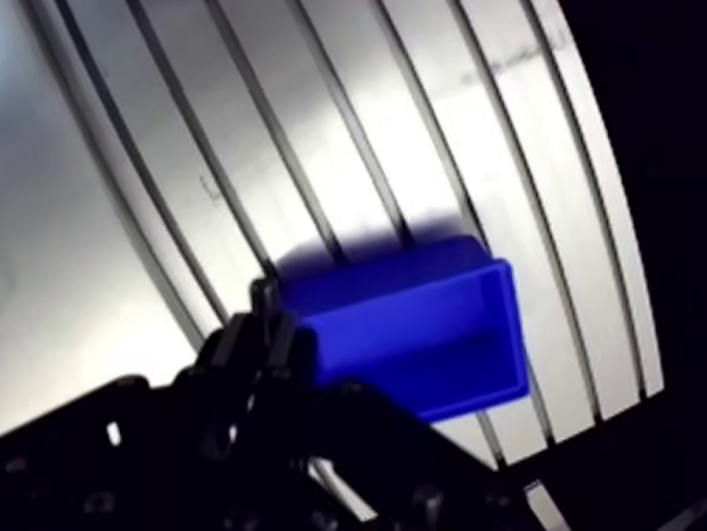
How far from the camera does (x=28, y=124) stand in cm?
34.3

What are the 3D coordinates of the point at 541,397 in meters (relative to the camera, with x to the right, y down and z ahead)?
(0.163, 0.114, 0.442)

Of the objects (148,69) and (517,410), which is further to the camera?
(517,410)

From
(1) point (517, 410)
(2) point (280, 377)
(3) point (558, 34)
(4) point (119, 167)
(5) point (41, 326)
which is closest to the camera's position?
(2) point (280, 377)

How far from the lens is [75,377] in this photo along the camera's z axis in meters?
0.41

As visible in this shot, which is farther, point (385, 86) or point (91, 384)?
point (91, 384)

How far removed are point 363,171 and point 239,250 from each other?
0.347ft

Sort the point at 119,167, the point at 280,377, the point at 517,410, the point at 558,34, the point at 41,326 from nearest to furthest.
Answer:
the point at 280,377
the point at 558,34
the point at 119,167
the point at 41,326
the point at 517,410

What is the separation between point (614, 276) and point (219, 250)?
0.32m

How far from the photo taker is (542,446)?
0.46 metres

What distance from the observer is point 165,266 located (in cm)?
39.2

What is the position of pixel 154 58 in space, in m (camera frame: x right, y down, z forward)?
(-0.141, -0.147, 0.344)

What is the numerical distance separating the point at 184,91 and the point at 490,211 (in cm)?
23.5

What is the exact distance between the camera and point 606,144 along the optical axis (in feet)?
1.22

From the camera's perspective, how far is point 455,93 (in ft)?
1.17

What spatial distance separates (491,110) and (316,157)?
127 mm

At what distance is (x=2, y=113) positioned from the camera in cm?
33.8

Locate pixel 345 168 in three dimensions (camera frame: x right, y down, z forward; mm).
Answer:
(-6, -67, 373)

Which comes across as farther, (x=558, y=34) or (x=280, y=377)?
(x=558, y=34)

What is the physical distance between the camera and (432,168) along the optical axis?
0.37 metres

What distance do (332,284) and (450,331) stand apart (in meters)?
0.10

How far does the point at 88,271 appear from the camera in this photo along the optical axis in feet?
1.25

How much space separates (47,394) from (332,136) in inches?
12.93
